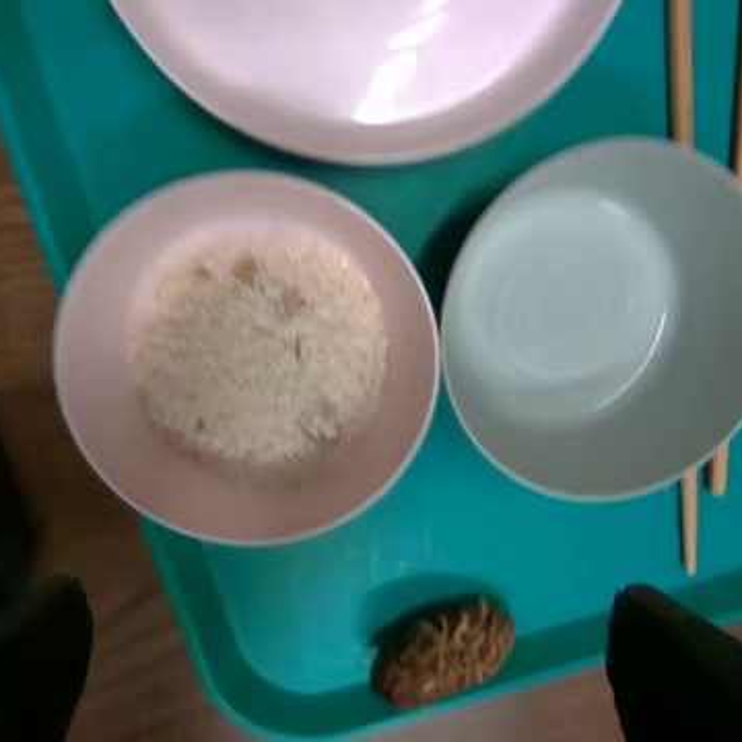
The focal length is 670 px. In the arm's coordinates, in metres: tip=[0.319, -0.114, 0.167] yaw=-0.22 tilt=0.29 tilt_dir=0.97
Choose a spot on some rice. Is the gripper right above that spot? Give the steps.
Rice: pixel (260, 332)
Where the gripper would land: (304, 388)
Error right in the image ~ -0.016 m
Error up in the image ~ 0.019 m
Image right, in the arm's axes = (cos(yaw), sin(yaw)) = (cos(-0.22), sin(-0.22)) = (0.976, -0.218)
Image up, in the arm's axes = (-sin(yaw), cos(yaw)) = (0.218, 0.976)
Move = error right * image right + error up * image up = -0.016 * (0.976, -0.218) + 0.019 * (0.218, 0.976) = (-0.011, 0.022) m
Goal = tip + move = (0.319, -0.114) + (-0.011, 0.022) = (0.308, -0.092) m
Distance to move = sqrt((-0.011)**2 + 0.022**2) = 0.025 m
Lined up (within 0.02 m)? 0.025 >= 0.02, so no
